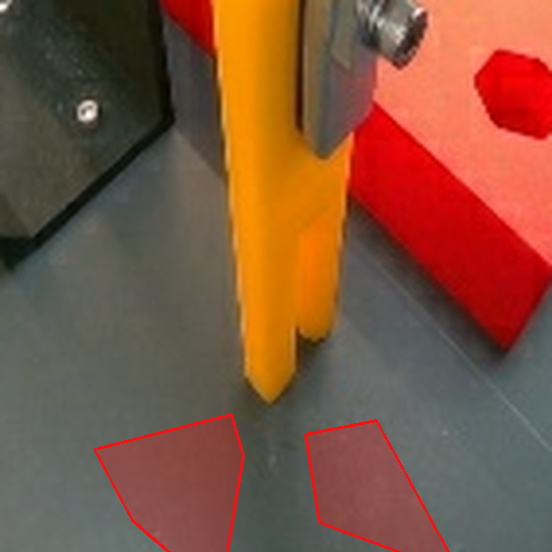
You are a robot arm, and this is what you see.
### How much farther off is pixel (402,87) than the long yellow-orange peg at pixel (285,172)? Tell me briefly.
I'd say 0.07 m.

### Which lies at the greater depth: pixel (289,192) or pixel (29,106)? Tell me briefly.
Pixel (29,106) lies farther out.

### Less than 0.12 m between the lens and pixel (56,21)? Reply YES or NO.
NO

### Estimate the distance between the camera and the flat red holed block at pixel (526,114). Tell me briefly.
Depth: 0.25 m.

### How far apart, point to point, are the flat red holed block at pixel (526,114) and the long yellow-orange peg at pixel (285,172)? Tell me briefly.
Roughly 0.14 m in a straight line.

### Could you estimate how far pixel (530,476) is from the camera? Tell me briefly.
It's 0.23 m away.

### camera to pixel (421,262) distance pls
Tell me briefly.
Roughly 0.26 m from the viewpoint.

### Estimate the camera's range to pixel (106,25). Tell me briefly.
Close to 0.27 m.

